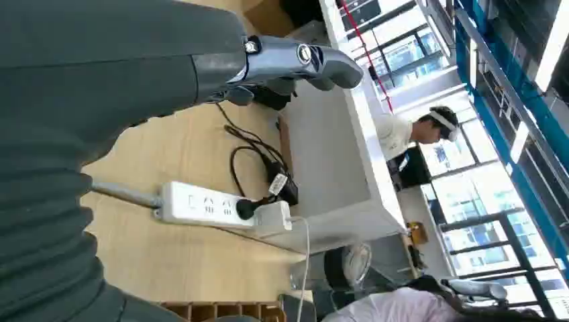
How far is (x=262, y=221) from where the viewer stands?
1.655 feet

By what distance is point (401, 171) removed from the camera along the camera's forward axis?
307.3cm

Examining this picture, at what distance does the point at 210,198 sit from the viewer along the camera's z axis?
0.446m

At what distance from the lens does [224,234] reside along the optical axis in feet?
1.608
